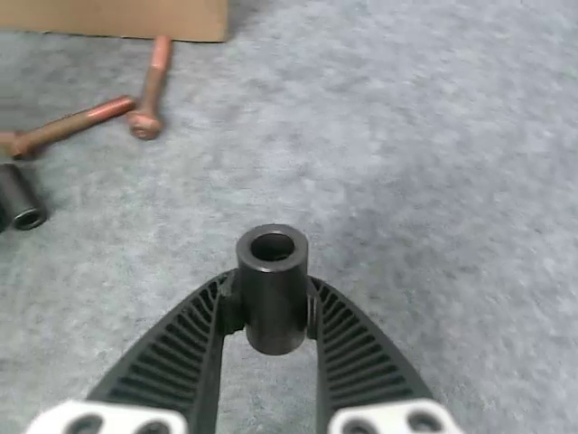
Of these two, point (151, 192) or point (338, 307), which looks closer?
point (338, 307)

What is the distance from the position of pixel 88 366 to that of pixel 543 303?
9.76 inches

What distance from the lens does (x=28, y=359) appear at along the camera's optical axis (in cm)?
20.5

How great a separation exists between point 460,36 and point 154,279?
0.261 metres

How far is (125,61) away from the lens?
0.265 metres

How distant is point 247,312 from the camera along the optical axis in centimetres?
12.0

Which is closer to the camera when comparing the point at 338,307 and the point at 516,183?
the point at 338,307

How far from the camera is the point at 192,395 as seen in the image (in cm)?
8.3

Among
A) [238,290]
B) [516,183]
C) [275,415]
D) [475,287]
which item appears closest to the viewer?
[238,290]

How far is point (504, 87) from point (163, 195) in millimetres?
235

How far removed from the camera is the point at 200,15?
25.0 cm

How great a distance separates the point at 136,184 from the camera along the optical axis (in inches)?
9.40

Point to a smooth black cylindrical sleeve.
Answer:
(272,262)

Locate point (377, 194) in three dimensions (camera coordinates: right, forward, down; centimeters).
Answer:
(4.8, 24.7, -1.4)

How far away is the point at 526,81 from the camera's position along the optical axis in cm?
28.2

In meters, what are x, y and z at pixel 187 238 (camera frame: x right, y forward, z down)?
(-0.063, 0.231, 0.012)

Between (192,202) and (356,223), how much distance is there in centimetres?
9.7

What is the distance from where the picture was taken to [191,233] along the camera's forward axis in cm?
23.2
